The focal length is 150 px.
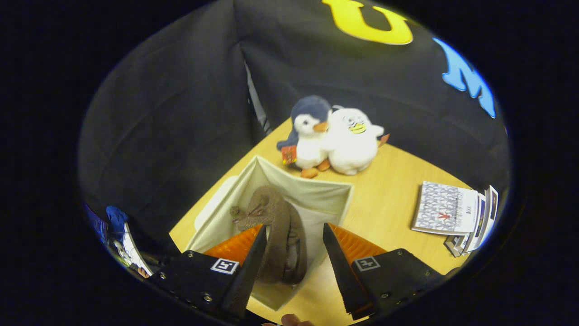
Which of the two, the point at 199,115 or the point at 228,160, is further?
the point at 228,160

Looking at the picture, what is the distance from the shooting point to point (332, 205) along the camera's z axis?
285 millimetres

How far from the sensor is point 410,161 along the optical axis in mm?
422

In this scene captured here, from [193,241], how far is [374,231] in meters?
0.399

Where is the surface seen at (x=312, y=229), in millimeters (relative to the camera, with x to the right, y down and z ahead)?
(46, 166, 327)

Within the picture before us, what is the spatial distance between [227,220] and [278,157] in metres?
0.327

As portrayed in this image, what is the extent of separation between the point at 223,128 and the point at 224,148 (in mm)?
146

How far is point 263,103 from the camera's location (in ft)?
2.758

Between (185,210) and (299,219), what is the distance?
2.976ft

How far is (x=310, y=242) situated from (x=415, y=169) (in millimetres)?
445

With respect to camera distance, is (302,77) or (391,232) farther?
(302,77)

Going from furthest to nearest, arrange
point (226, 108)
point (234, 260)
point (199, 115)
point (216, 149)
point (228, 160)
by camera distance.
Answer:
1. point (228, 160)
2. point (216, 149)
3. point (226, 108)
4. point (199, 115)
5. point (234, 260)

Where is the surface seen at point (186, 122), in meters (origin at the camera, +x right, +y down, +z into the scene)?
(-0.538, -0.265, 0.574)

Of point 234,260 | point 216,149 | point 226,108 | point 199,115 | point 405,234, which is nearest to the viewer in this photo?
point 234,260

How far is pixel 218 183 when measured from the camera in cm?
49.7

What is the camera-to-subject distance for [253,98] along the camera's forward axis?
0.809m

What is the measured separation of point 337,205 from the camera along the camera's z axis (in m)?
0.280

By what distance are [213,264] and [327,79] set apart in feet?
2.301

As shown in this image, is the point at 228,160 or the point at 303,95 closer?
the point at 303,95

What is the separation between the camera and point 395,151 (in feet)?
1.521

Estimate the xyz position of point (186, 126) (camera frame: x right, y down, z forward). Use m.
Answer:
(-0.544, -0.246, 0.582)

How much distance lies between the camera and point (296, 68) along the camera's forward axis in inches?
20.91

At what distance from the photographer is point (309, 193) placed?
266 millimetres
